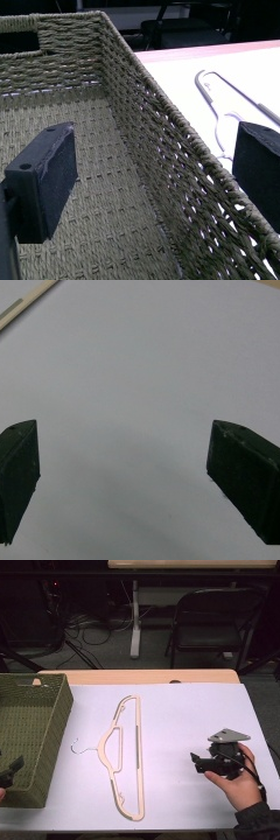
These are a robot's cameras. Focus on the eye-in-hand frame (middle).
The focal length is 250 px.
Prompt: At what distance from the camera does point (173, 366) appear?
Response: 25.4 cm.

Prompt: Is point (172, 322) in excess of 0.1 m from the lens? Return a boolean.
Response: True

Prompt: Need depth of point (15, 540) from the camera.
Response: 15.0 cm.

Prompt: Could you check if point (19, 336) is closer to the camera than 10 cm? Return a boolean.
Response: False

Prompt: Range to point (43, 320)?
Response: 25.7 cm.

